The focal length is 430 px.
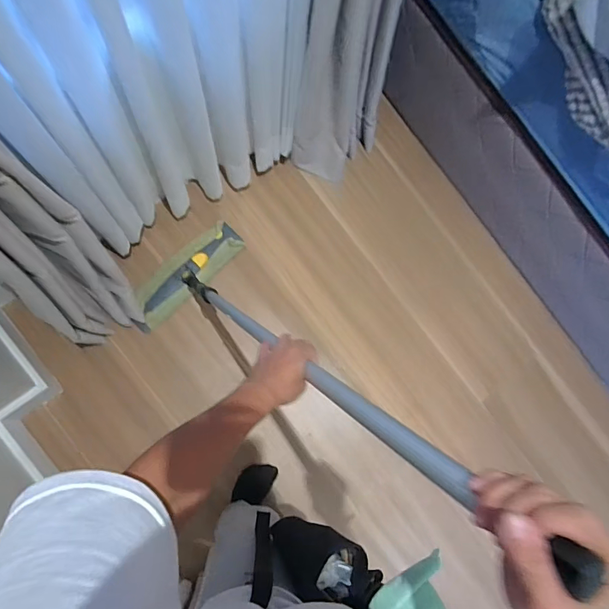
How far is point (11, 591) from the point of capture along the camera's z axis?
177 millimetres

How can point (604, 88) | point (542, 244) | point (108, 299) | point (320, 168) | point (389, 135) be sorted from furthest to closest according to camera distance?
1. point (389, 135)
2. point (320, 168)
3. point (542, 244)
4. point (108, 299)
5. point (604, 88)

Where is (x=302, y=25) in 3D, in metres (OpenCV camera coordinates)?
(0.000, -0.559, 1.016)

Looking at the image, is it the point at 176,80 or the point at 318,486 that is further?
the point at 318,486

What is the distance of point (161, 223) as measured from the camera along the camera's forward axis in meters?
1.302

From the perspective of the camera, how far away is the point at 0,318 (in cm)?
115.7

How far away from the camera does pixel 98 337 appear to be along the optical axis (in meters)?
1.174

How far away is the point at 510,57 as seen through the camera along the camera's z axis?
1.060 metres

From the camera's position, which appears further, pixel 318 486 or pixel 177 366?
pixel 177 366

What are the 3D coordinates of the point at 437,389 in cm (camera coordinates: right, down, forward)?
(40.2, 26.8, 124.7)

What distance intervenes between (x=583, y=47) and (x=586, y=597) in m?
0.980

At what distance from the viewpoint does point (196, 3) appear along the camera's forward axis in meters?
0.840

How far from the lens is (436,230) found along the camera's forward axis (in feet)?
4.609

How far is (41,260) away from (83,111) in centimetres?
28.9

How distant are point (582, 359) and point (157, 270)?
1337 millimetres

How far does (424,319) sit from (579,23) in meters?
0.747

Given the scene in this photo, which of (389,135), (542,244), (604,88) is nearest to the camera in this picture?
(604,88)

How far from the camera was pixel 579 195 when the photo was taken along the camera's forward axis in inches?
41.20

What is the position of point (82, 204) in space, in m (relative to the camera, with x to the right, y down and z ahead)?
(-0.490, -0.204, 1.030)

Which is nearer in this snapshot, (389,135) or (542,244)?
(542,244)

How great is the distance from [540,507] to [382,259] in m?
1.183

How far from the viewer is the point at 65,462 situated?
1.132 m

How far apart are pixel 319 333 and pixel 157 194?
23.08 inches
